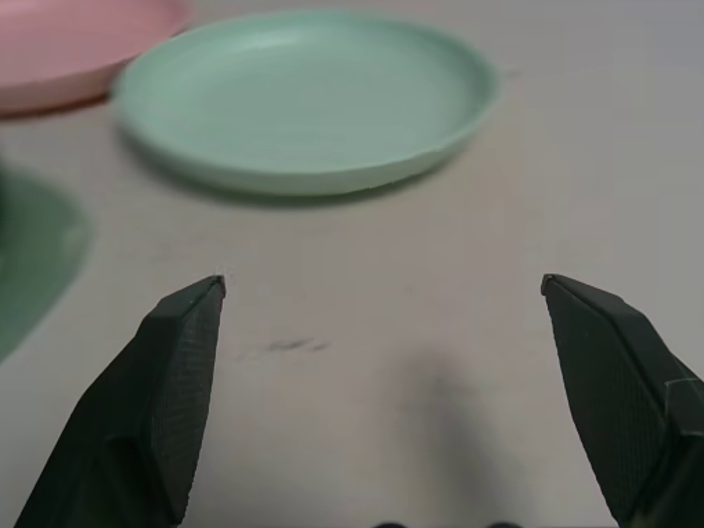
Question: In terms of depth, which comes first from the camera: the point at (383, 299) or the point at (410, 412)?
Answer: the point at (410, 412)

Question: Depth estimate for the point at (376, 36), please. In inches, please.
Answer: around 13.2 in

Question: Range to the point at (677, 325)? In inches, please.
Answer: around 7.2 in

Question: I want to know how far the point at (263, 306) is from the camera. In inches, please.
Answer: around 7.5 in

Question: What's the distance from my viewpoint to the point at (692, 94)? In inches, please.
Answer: around 11.9 in

